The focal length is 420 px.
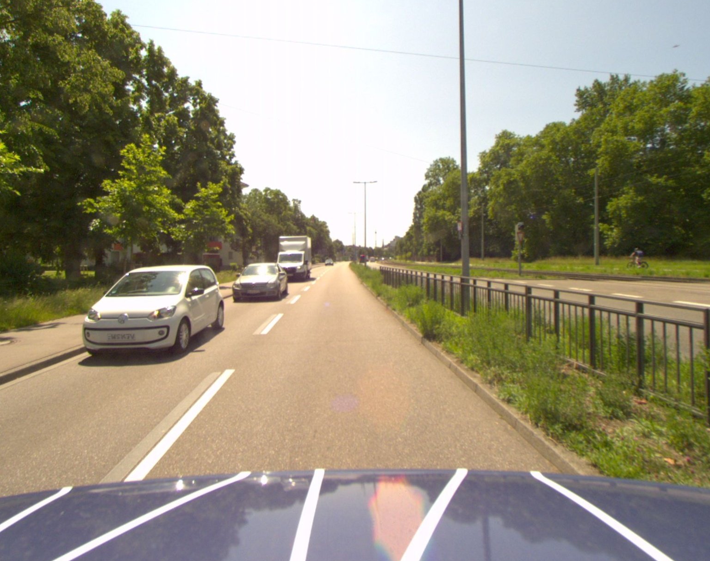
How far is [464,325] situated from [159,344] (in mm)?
5750

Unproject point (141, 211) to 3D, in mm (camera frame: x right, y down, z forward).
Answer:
(-8222, -2625, 15282)

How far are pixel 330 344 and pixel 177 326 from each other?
2854mm

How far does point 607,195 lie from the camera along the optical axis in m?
57.7

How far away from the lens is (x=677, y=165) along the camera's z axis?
51510 millimetres

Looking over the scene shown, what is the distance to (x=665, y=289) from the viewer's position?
756 inches

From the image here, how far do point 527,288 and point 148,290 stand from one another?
59.6 feet

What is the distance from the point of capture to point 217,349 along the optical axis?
25.6 ft

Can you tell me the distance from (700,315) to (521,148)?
65.0 metres

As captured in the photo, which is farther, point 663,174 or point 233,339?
point 663,174

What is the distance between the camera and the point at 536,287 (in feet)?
73.1

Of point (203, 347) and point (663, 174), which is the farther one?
point (663, 174)

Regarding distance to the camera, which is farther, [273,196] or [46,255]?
[273,196]

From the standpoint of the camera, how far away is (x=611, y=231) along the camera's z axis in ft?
174

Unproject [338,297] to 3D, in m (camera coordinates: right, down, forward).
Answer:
(-0.81, 0.66, 17.31)

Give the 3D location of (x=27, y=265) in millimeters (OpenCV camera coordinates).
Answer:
(-12659, -569, 15092)

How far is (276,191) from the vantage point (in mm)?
59866

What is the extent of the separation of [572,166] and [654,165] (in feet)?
34.3

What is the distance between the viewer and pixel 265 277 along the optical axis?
16.7 metres

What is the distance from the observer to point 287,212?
65.3 metres

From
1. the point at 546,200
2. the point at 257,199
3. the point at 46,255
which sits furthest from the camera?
the point at 546,200

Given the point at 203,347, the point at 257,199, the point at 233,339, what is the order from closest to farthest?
1. the point at 203,347
2. the point at 233,339
3. the point at 257,199

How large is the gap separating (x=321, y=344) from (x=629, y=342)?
504 centimetres
